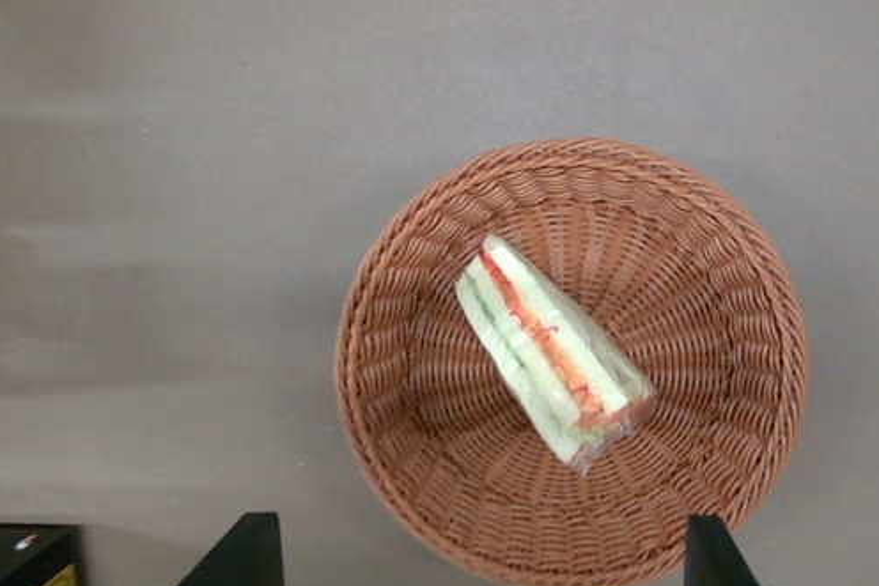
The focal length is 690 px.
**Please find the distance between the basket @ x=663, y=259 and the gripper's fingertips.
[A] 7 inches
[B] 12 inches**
B

